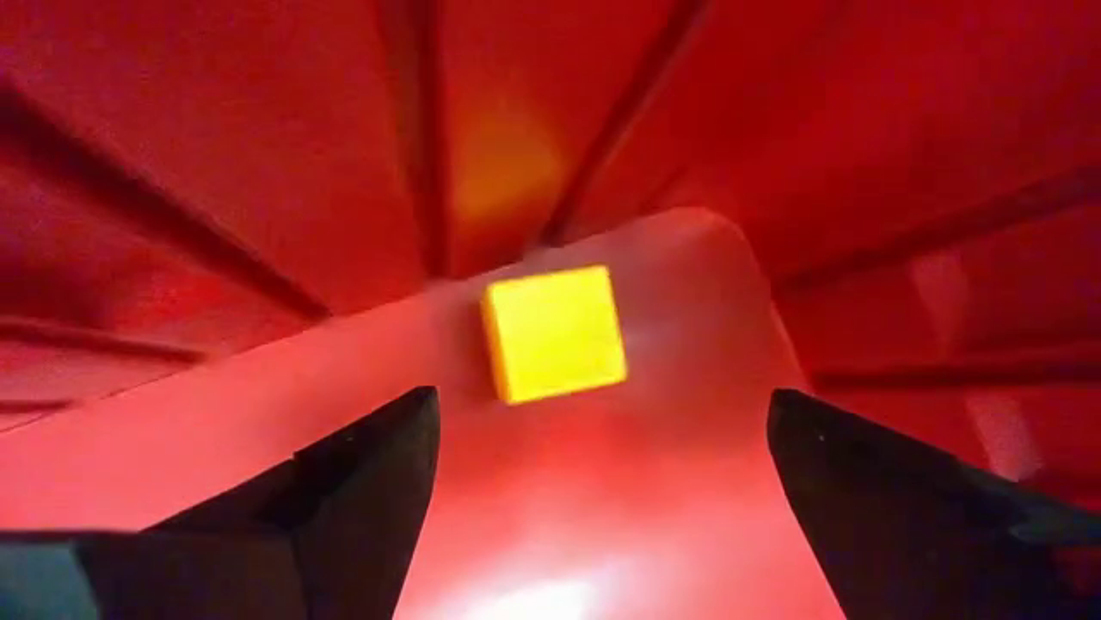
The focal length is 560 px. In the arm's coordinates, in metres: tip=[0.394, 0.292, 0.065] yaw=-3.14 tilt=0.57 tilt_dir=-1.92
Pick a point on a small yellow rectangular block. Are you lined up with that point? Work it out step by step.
Small yellow rectangular block: at (547, 312)
Spot straight below the gripper: (550, 415)
Offset right in the picture ≈ -0.007 m
Offset up in the picture ≈ 0.024 m
Picture right, in the arm's axes = (cos(yaw), sin(yaw)) = (cos(-3.14), sin(-3.14)) = (-1.000, -0.002)
Picture up, in the arm's axes = (-sin(yaw), cos(yaw)) = (0.002, -1.000)
Move = offset right * picture right + offset up * picture up = -0.007 * (-1.000, -0.002) + 0.024 * (0.002, -1.000) = (0.007, -0.024) m
Goal = tip + move = (0.394, 0.292) + (0.007, -0.024) = (0.401, 0.268) m
Length of the move = sqrt(0.007^2 + (-0.024)^2) = 0.025 m
Lined up (within 0.02 m)? 0.025 >= 0.02, so no
